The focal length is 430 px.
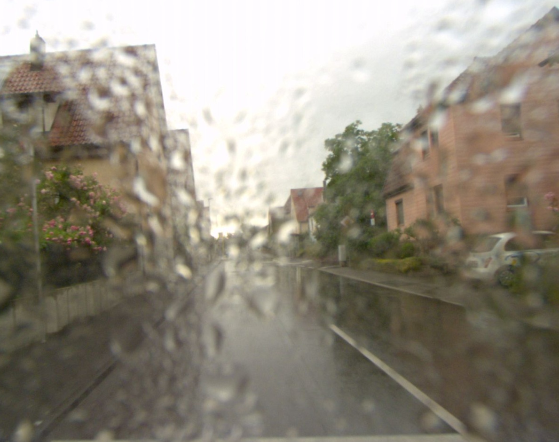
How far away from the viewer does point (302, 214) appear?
199ft

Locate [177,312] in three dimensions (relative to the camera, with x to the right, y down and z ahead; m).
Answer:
(-2.82, 2.47, 11.10)

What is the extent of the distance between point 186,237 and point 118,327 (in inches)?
672

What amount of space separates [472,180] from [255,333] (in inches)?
517

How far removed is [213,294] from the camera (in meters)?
15.5

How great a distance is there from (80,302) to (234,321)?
3.41 metres

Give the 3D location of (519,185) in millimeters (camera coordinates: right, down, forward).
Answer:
(9214, -1327, 18486)

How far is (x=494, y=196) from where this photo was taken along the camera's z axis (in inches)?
717

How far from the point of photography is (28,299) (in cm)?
622

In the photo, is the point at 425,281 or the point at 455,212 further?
the point at 455,212

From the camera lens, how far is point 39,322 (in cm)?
621

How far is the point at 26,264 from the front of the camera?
6369mm

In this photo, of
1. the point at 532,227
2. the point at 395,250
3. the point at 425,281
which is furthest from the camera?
the point at 395,250

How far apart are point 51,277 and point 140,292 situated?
655 cm

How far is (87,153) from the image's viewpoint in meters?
13.8

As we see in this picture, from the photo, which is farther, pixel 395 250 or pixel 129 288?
pixel 395 250

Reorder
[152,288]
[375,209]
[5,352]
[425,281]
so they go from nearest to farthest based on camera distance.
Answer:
[5,352], [152,288], [425,281], [375,209]

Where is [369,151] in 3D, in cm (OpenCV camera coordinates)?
(676, -547, 3604)

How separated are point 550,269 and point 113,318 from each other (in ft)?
33.5

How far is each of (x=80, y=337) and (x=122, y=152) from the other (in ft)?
26.6

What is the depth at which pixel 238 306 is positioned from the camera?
12.1 metres

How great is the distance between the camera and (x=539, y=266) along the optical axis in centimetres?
1266

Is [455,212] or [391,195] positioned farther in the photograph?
[391,195]
